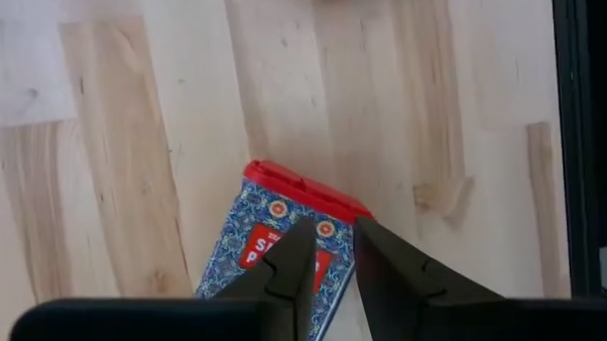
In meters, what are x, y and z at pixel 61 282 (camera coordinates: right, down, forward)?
(-0.135, 0.063, 0.181)

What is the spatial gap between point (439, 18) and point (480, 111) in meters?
0.058

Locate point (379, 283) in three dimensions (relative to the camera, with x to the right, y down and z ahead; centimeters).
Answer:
(1.8, 2.8, 7.9)

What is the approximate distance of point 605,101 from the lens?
195 mm

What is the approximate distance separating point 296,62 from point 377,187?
84 millimetres

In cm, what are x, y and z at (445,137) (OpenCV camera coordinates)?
(8.3, -1.9, 19.0)

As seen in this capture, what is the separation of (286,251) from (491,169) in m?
0.166

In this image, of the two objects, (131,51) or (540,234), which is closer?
(131,51)

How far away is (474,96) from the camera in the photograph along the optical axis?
0.189 m

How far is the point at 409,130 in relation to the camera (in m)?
0.188

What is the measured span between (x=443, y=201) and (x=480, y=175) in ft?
0.090

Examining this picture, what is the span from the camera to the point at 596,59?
192mm

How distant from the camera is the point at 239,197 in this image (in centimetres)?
14.0

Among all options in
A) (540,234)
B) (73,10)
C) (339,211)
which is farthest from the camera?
(540,234)

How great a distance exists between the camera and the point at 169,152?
0.588ft

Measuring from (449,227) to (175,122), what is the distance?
16.9cm

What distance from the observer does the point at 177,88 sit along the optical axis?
0.579ft

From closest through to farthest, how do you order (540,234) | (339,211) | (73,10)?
(339,211)
(73,10)
(540,234)

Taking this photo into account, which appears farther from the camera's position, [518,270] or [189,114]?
[518,270]

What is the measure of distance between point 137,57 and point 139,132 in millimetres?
40

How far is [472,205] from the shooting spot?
0.195 meters

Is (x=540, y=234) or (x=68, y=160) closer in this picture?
(x=68, y=160)

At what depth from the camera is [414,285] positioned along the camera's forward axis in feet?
0.204
